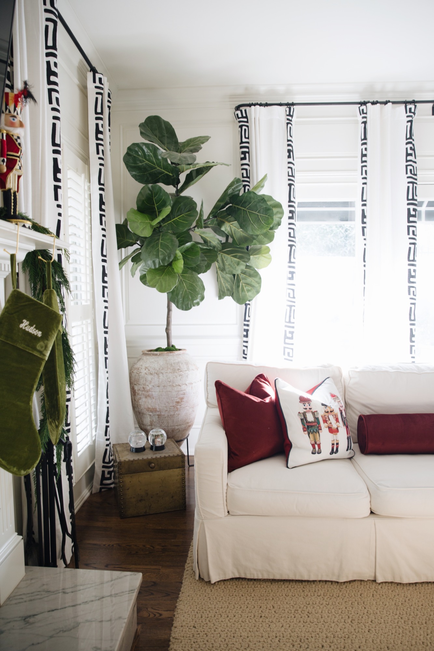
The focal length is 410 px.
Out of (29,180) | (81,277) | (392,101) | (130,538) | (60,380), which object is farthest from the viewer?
(392,101)

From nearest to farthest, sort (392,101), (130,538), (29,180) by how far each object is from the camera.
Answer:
(29,180) < (130,538) < (392,101)

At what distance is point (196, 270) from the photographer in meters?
2.68

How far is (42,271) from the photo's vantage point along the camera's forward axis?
1.52m

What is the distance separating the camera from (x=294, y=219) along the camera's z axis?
3.08 metres

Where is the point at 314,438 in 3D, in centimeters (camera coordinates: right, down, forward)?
(46, 53, 192)

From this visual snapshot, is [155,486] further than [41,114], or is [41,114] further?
[155,486]

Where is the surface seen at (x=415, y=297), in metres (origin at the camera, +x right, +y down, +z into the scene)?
(1.48, -0.21, 3.05)

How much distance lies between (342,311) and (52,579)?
260 cm

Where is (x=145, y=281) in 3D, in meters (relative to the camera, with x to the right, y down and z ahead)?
(-0.46, -0.28, 2.63)

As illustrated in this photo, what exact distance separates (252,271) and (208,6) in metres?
1.51

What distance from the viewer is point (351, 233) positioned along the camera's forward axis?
3.23m

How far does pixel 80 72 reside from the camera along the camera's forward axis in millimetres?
2492

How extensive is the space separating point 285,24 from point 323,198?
1.20m

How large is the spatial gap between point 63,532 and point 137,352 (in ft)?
5.49

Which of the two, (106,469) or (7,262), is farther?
(106,469)

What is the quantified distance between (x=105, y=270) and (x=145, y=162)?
70 cm

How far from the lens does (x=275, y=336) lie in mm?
3100

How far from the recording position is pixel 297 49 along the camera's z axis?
102 inches

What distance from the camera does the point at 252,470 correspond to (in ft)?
6.01

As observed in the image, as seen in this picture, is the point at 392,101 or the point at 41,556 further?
the point at 392,101

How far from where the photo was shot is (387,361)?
10.1ft

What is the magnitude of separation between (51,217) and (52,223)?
27 millimetres
